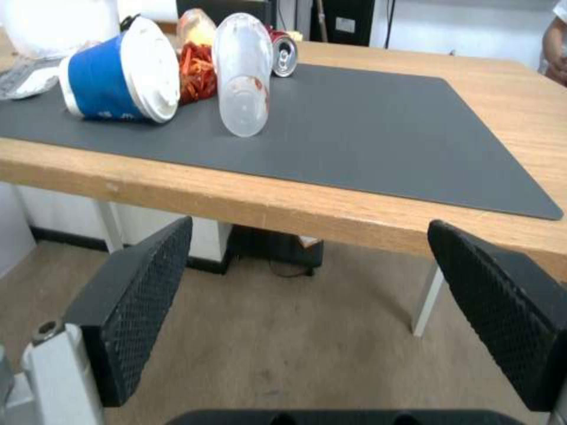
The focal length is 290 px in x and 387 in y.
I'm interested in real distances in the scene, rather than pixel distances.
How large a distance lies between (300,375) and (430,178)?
78.8 cm

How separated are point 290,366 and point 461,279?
931 mm

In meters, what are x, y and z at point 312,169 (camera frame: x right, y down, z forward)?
(0.028, -0.034, 0.282)

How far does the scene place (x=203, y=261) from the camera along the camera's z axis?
3.959 feet

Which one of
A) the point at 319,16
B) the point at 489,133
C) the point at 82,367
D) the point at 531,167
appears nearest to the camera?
the point at 82,367

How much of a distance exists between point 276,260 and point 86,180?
96.1 centimetres

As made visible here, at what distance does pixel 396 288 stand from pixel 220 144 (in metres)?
1.08

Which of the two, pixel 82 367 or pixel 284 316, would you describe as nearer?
pixel 82 367

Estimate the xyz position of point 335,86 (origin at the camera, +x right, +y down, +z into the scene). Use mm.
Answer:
(88, -165, 488)

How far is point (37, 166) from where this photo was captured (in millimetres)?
281

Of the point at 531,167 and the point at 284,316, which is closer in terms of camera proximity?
the point at 531,167

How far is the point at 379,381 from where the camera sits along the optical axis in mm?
931

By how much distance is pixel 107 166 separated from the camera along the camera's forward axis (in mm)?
282

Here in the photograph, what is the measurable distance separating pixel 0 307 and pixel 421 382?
4.974ft

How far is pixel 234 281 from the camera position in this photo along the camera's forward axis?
1.20 metres

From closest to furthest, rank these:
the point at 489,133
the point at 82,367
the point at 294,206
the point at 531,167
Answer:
1. the point at 82,367
2. the point at 294,206
3. the point at 531,167
4. the point at 489,133

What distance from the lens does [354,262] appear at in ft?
4.26

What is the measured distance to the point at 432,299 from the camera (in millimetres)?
970

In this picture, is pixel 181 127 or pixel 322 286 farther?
pixel 322 286

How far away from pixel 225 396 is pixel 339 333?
43.0 cm

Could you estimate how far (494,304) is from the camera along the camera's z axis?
0.09m

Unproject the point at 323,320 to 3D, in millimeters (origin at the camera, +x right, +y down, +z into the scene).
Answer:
(149, 298, 1083)

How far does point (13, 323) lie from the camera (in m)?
1.02
